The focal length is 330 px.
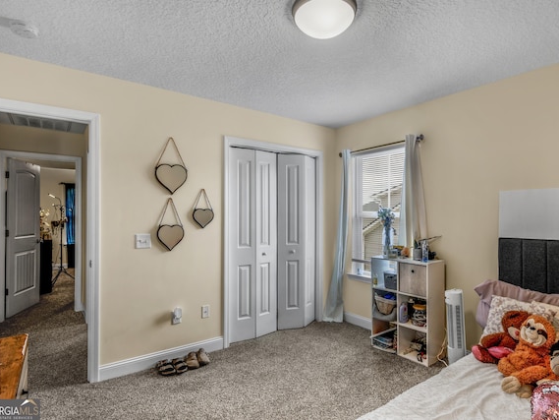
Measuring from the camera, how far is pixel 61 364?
9.90 ft

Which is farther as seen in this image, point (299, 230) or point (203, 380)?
point (299, 230)

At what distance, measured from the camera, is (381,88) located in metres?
2.93

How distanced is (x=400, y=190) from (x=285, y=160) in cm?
135

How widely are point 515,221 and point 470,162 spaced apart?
0.65 meters

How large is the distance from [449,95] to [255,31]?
203 centimetres

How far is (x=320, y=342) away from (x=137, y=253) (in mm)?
2020

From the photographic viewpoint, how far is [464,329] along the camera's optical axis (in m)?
2.69

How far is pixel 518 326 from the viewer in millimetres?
2040

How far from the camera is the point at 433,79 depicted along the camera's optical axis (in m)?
2.73

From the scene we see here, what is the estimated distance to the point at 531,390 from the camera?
165cm

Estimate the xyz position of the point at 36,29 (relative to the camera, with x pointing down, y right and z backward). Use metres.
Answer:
(-1.10, -1.48, -2.07)

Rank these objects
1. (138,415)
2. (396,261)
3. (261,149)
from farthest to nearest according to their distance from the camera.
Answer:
(261,149) > (396,261) > (138,415)

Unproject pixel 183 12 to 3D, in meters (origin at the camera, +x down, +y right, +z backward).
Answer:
(-1.12, -0.54, -1.89)

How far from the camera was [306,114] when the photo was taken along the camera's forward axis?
3.73 meters

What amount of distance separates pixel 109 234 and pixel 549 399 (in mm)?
3031

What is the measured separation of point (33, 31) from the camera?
6.82 feet

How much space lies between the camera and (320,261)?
4.17 m

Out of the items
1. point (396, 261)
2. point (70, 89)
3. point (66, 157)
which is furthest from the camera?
point (66, 157)

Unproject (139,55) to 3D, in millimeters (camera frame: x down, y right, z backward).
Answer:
(-1109, -1007, -2419)

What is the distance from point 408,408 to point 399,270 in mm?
1766

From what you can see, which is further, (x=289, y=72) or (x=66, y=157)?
(x=66, y=157)

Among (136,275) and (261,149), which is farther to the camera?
(261,149)
